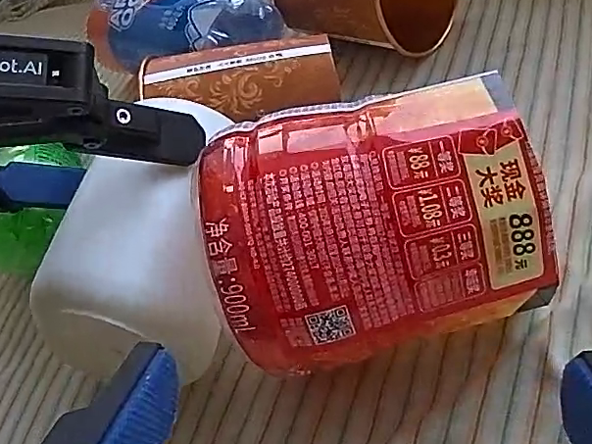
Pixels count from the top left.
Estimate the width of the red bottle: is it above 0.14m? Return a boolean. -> false
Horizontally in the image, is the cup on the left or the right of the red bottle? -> left
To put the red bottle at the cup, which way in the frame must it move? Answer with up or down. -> up
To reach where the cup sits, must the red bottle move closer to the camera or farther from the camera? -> farther
